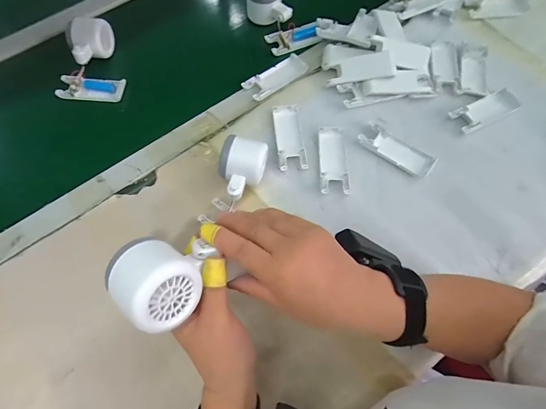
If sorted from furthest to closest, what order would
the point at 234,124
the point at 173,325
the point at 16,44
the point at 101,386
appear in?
1. the point at 16,44
2. the point at 234,124
3. the point at 101,386
4. the point at 173,325

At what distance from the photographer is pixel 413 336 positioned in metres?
0.275

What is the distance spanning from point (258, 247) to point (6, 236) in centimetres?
37.7

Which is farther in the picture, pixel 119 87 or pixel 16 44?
pixel 16 44

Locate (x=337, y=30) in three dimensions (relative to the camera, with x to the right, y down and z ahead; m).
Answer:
(0.100, -0.276, 0.529)

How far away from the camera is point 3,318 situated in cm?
36.3

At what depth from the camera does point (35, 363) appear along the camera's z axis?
34.9cm

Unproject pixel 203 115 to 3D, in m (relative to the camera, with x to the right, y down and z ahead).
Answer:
(-0.108, -0.138, 0.499)

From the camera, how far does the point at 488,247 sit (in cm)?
43.7

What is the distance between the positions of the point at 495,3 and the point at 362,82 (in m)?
0.285

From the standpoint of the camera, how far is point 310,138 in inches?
18.78

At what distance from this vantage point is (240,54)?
572 mm

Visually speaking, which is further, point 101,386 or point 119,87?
point 119,87

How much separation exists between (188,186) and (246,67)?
0.252 meters

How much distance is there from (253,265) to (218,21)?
492mm

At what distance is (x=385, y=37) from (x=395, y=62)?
38mm

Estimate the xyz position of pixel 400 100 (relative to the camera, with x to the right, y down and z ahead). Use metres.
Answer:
(0.189, -0.155, 0.511)

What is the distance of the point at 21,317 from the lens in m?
0.365

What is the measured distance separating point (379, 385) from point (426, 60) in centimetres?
45.7

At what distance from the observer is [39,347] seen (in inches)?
13.96

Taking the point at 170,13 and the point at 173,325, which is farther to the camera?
the point at 170,13

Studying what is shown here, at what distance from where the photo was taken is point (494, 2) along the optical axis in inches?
22.63

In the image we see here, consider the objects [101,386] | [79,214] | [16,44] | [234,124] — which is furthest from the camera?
[16,44]
